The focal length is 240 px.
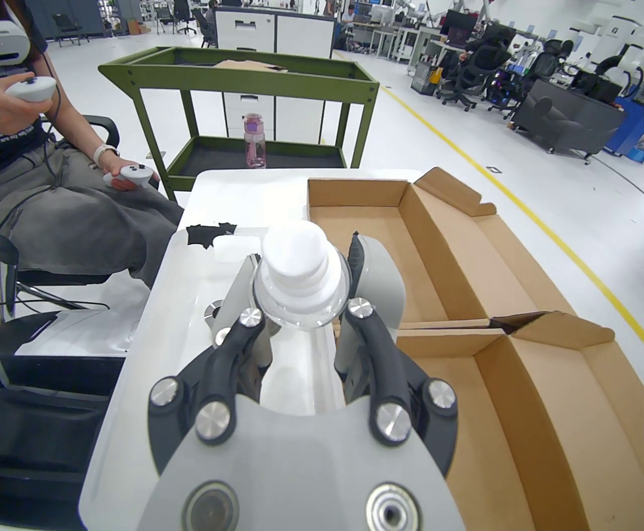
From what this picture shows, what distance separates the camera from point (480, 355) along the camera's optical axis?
310mm

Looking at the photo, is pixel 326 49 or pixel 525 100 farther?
pixel 525 100

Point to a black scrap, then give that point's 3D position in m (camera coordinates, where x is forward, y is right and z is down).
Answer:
(204, 232), at (0.325, -0.149, -0.031)

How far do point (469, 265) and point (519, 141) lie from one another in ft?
11.766

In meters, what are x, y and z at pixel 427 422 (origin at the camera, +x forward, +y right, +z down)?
(0.062, 0.031, 0.045)

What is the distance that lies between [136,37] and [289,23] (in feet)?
17.251

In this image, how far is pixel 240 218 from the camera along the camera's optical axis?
49.2 cm

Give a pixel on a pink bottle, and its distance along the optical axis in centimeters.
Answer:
[254,141], 84.4 centimeters

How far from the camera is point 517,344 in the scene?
0.883 ft

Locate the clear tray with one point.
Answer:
[176, 282]

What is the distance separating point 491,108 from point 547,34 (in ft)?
6.231

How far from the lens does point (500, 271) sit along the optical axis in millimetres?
420

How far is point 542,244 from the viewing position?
145.9 cm

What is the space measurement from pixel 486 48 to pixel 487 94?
90.7cm

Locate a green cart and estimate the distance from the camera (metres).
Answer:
(241, 75), 0.598 metres

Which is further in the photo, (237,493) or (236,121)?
(236,121)

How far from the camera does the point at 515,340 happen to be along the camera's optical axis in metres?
0.272

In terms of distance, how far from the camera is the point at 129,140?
194.0 cm

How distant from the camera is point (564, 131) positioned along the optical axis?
2430 mm

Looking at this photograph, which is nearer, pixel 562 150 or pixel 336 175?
pixel 336 175

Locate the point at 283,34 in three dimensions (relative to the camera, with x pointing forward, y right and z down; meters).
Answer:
(1.489, -0.193, -1.434)
